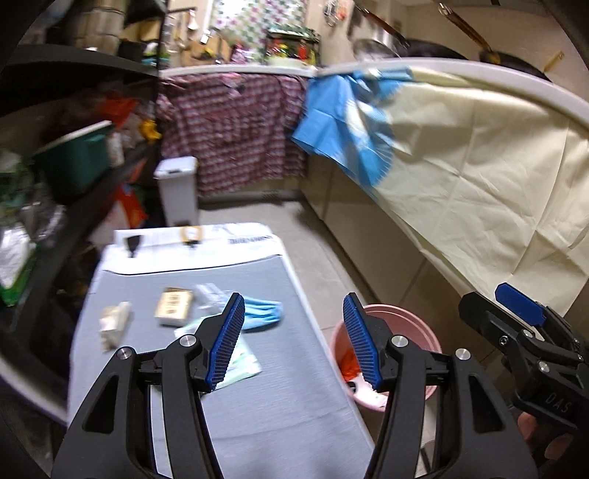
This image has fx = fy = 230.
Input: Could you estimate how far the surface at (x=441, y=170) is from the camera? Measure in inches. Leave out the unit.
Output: 15.3
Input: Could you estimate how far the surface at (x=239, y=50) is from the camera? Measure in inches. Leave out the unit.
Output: 46.2
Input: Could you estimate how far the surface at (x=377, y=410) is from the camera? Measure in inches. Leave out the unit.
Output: 11.0
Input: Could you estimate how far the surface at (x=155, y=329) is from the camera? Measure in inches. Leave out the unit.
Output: 12.5
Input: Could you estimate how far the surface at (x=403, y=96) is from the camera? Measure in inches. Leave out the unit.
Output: 16.8
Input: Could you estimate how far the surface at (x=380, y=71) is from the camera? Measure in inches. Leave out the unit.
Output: 19.8
